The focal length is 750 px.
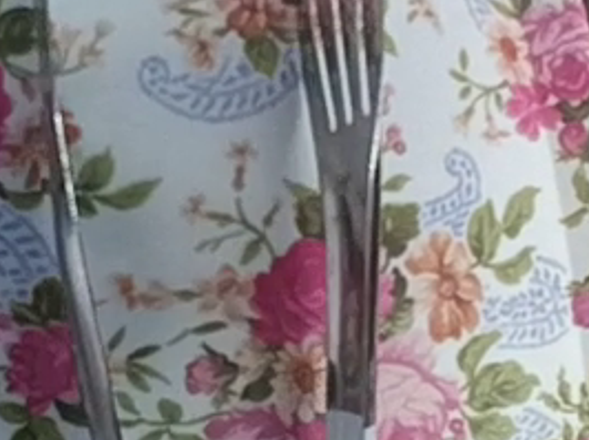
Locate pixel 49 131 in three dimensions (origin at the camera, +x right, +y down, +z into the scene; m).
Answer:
(-0.049, -0.018, 0.144)

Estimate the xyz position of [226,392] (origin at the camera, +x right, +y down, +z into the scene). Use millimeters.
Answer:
(-13, 36, 151)

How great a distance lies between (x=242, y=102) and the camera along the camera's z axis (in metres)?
0.158

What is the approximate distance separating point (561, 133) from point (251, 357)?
97 mm

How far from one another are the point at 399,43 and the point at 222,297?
7.4 cm

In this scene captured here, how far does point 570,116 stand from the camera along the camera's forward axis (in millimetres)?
182

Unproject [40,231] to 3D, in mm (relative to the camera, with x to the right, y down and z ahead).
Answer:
(-50, 3, 142)

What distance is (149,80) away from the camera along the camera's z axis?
0.500ft

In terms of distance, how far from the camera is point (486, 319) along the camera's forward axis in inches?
6.84

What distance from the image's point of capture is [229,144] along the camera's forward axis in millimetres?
157

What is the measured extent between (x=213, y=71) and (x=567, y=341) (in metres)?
0.111

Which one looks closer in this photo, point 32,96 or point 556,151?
point 32,96

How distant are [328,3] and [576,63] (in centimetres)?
7.2

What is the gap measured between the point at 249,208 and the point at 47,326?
0.158 ft

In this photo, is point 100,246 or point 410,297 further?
point 410,297

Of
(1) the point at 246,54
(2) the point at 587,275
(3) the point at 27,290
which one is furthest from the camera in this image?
(2) the point at 587,275

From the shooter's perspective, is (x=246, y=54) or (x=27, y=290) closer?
(x=27, y=290)

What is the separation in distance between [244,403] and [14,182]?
65 millimetres

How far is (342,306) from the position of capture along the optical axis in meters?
0.144

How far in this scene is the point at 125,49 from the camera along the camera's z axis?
0.496 ft

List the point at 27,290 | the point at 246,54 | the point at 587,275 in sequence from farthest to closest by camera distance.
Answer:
1. the point at 587,275
2. the point at 246,54
3. the point at 27,290

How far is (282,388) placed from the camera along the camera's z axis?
0.155 metres

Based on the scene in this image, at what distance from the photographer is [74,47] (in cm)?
14.8
